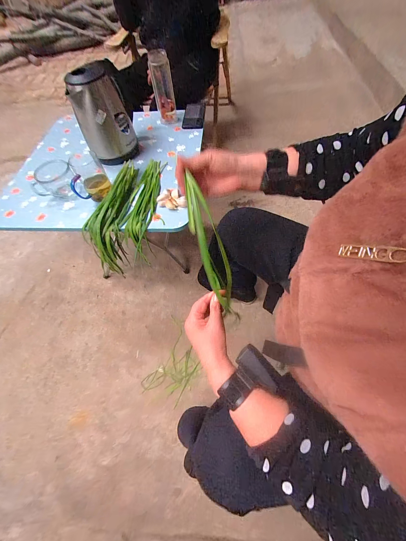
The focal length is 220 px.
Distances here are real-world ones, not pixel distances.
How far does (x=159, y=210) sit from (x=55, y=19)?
6.944 feet

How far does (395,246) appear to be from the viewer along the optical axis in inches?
7.26

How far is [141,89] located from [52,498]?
1.615 metres

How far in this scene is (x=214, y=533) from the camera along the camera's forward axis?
60.1cm

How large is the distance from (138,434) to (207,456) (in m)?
0.509

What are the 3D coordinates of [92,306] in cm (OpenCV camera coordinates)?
(-48.5, 16.0, 98.7)

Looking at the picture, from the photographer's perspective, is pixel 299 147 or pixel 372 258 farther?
pixel 299 147

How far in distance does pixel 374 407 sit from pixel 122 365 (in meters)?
0.853

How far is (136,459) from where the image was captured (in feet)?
2.331

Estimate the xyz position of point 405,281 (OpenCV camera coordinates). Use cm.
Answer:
(15.8, 0.9, 17.4)

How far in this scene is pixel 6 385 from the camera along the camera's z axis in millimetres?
829

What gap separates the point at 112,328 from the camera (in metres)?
0.937

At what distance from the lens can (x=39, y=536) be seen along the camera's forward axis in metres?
0.629

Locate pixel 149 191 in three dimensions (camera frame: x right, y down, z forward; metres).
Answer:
(-0.145, -0.212, 0.601)

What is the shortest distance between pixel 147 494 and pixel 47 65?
107.88 inches

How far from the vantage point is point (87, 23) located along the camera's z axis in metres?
1.831

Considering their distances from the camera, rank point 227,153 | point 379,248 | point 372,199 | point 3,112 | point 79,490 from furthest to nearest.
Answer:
point 3,112, point 79,490, point 227,153, point 372,199, point 379,248

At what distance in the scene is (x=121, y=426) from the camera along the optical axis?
0.753 m

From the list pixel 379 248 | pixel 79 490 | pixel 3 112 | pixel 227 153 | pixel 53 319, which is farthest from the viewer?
pixel 3 112

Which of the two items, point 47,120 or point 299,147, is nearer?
point 299,147

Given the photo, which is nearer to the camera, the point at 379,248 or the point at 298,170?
the point at 379,248

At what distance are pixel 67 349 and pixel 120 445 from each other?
1.327ft

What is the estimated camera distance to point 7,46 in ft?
5.261
